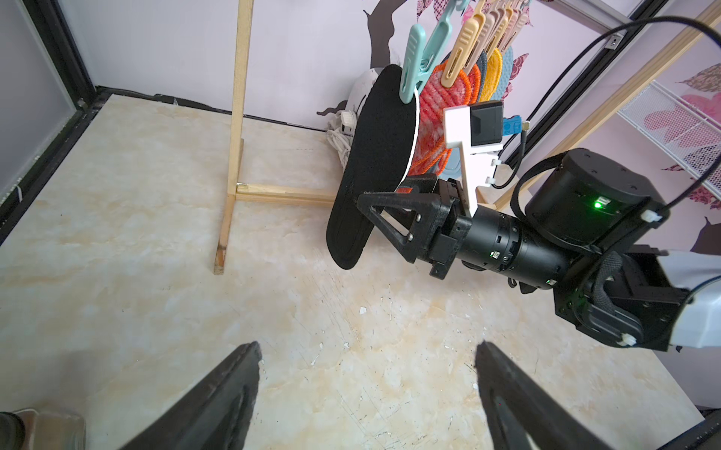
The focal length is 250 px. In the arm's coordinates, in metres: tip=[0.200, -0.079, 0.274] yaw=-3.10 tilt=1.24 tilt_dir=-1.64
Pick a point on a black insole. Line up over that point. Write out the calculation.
Black insole: at (379, 155)
Spot straight below the gripper: (292, 429)
Gap right in the image ≈ 0.030 m
Gap up in the image ≈ 0.196 m
Image right, in the arm's axes = (cos(yaw), sin(yaw)) = (cos(-3.10), sin(-3.10)) = (-0.999, -0.042)
Image up, in the arm's axes = (-sin(yaw), cos(yaw)) = (0.042, -0.999)
Move = gap right · image right + gap up · image up = 0.030 · (-0.999, -0.042) + 0.196 · (0.042, -0.999) = (-0.022, -0.197) m
Goal = tip + move = (0.200, -0.079) + (-0.022, -0.197) = (0.178, -0.276) m
Length of the move = √((-0.022)² + (-0.197)²) = 0.198 m
Lined up before moving (within 0.02 m)? 0.198 ≥ 0.02, so no
